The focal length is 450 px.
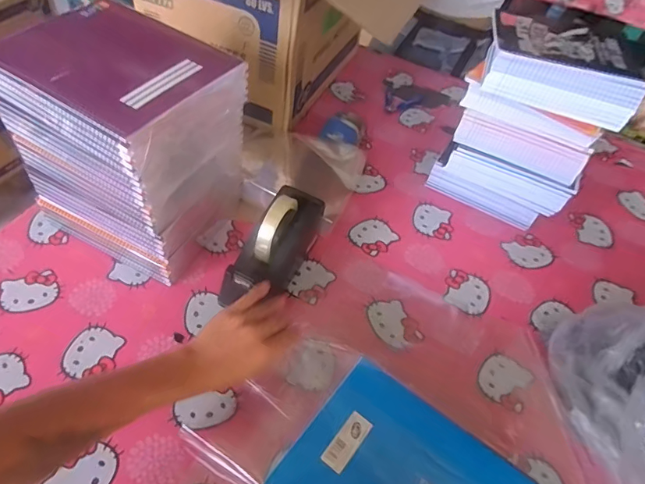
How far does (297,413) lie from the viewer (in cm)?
59.1

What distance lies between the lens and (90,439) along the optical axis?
38.4cm

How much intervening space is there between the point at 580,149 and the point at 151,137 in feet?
2.095

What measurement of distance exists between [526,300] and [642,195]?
0.424m

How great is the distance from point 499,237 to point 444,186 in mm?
136

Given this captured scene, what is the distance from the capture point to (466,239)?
0.849 m

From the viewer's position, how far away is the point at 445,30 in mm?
1227

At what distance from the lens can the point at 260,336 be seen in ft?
1.600

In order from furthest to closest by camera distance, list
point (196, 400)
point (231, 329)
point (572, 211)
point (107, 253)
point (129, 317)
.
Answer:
point (572, 211) → point (107, 253) → point (129, 317) → point (196, 400) → point (231, 329)

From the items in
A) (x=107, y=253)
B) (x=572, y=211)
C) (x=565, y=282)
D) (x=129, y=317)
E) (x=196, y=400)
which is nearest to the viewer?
(x=196, y=400)

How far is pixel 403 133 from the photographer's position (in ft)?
3.400

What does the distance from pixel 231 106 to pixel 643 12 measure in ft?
6.037

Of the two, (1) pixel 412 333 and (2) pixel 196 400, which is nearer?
(2) pixel 196 400

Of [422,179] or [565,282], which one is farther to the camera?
[422,179]

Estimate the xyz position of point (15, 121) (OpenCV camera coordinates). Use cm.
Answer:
(-41.1, -16.2, 57.8)

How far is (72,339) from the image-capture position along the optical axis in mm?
602

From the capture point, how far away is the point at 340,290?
731 millimetres

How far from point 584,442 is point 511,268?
301 mm

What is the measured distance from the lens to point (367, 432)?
0.532 m

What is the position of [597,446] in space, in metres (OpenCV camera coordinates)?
(0.340, 0.257, 0.595)

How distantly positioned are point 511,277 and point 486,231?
10.4 cm

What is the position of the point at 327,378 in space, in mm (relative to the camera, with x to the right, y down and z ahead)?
(6, 189, 626)

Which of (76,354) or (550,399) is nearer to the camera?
(76,354)
